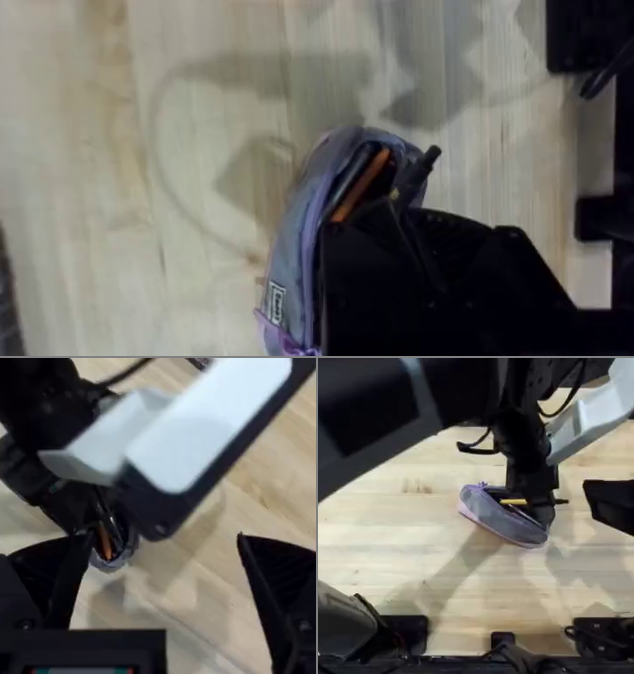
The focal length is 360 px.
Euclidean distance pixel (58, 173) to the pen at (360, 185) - 275 millimeters
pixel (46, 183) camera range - 333 millimeters
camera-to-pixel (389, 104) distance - 341 millimeters
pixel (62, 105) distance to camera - 326 millimeters
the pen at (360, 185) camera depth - 305 millimeters
